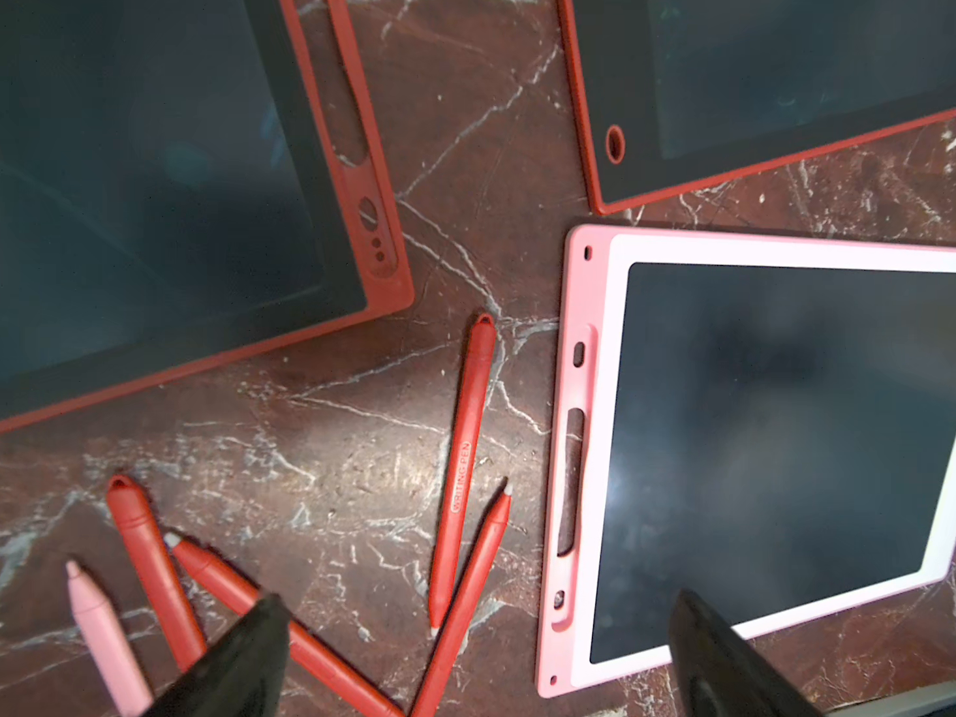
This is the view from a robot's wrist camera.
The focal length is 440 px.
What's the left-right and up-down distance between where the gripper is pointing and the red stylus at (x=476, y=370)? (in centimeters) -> 0.1 cm left, 1.7 cm up
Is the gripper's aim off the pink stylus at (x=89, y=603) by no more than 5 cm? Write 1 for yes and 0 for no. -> 0
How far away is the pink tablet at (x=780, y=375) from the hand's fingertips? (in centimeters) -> 17.4 cm
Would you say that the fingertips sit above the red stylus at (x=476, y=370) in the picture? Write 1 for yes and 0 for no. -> 0
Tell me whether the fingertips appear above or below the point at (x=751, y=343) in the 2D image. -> below
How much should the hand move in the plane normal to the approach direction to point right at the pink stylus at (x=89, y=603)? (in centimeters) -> 11.6 cm left, 3.1 cm down
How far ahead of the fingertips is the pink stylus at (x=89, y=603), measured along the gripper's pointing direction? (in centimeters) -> 2.3 cm
